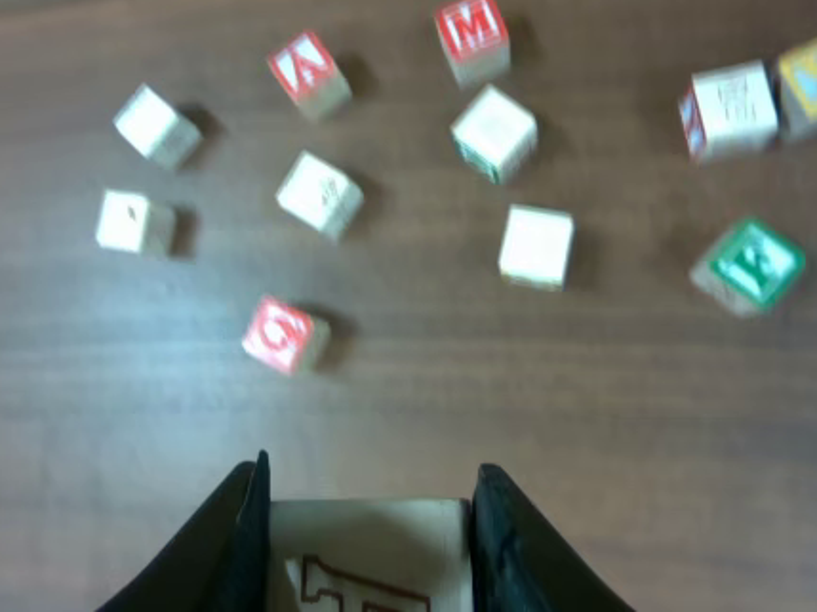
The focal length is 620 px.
1. What's the grasp width for the red-faced cube seen at 475,37?
3.2 cm
2. I'm trying to figure out if the red-faced cube seen at 475,37 or the bee-marked cube seen at 749,269 is closer to the camera. Which?
The bee-marked cube
3. What's the 3D distance the red-faced cube seen at 475,37 to the bee-marked cube seen at 749,269?
16.9 cm
